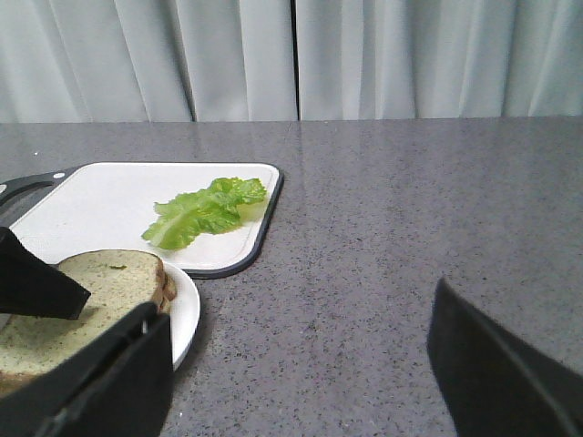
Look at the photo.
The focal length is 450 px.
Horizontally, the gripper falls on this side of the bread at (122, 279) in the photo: right
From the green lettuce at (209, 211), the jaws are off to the right as seen in the photo.
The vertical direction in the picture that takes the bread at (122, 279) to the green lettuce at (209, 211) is up.
